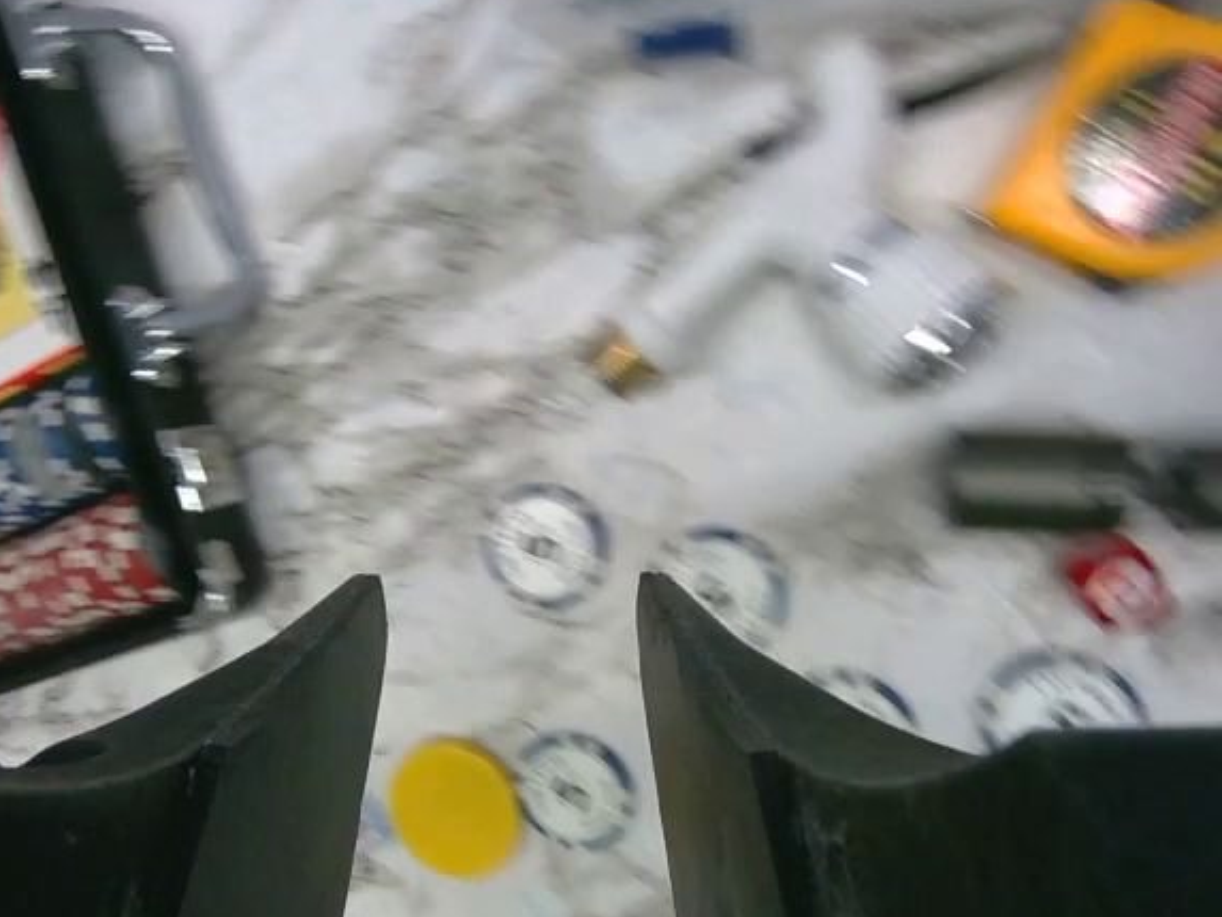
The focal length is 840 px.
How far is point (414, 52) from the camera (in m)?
0.263
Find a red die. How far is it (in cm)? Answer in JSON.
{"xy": [1116, 578], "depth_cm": 21.7}
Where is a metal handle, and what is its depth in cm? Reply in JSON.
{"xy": [43, 28], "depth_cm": 26.8}
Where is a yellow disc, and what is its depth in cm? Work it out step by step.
Location: (451, 800)
Endpoints: (432, 740), (477, 876)
Size in the image = √((477 - 432)² + (876 - 740)²) = 143 px
True size ≈ 5.1 cm
Depth = focal length · true size / size in the image = 840 · 5.1 / 143 = 30.0 cm
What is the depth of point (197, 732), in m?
0.081
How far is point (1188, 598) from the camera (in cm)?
21.6
